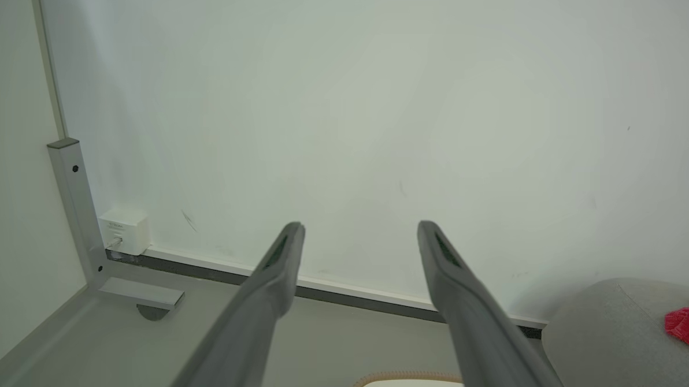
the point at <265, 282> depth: 3.2in.
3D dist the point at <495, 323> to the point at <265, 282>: 2.4in.
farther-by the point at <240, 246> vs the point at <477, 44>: 8.4in.
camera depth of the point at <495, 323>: 2.4in.
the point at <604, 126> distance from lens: 20.9in.
